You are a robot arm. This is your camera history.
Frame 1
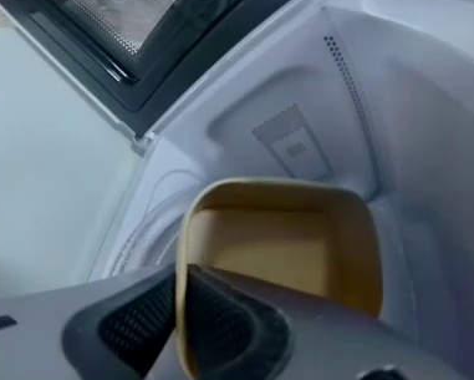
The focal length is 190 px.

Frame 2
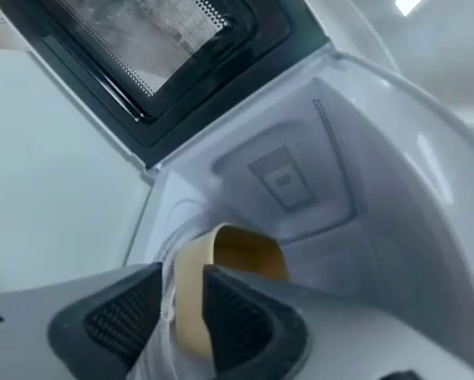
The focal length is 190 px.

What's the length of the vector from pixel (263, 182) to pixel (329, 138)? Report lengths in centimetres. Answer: 10.6
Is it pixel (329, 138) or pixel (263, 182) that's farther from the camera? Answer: pixel (263, 182)
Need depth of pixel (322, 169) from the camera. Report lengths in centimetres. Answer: 23.8
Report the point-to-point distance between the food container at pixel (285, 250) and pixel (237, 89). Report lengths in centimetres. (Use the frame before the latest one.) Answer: 13.6
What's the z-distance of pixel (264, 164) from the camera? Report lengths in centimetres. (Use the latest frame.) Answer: 23.9
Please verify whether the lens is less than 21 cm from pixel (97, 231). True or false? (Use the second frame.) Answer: true
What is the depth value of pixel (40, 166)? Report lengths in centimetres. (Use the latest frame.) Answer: 11.1
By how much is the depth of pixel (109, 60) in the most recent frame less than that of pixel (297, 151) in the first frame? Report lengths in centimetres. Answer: 8.2
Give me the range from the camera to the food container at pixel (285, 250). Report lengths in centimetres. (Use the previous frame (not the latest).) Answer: 15.9
